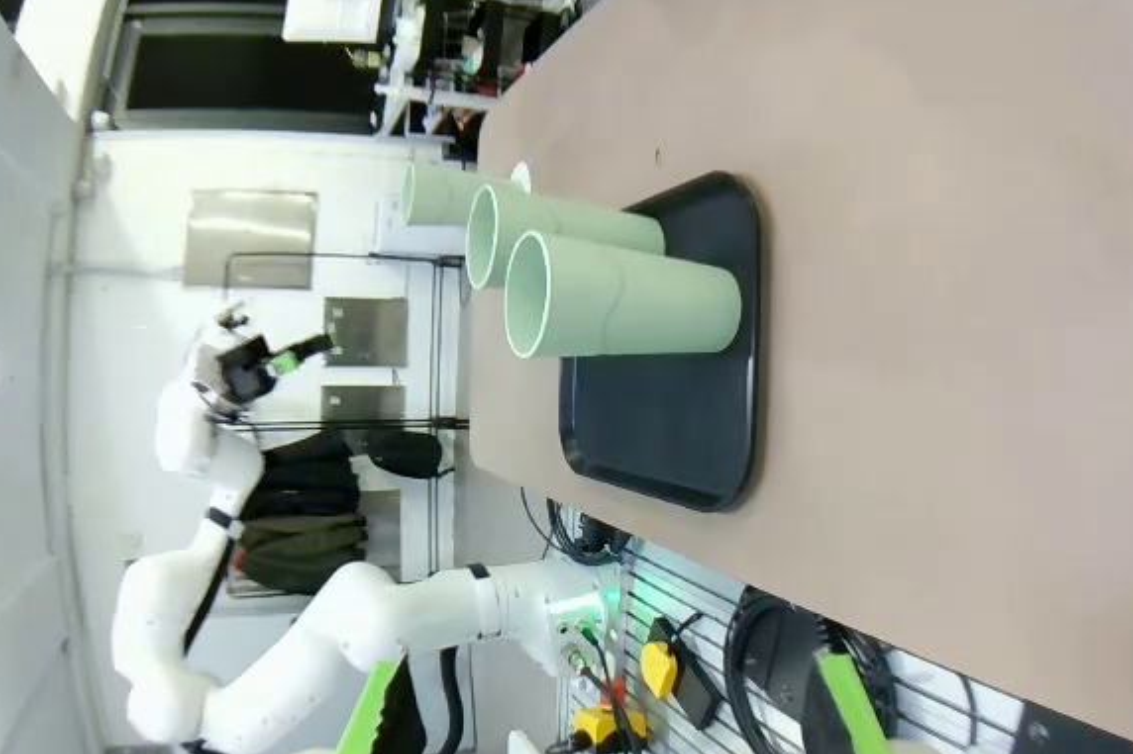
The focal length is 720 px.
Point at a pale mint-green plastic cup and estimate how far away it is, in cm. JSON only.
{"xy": [583, 297], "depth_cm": 44.9}
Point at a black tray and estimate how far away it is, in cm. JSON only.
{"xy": [662, 426], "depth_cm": 62.4}
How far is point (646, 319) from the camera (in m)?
0.481
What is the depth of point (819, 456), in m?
0.450
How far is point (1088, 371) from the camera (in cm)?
27.5
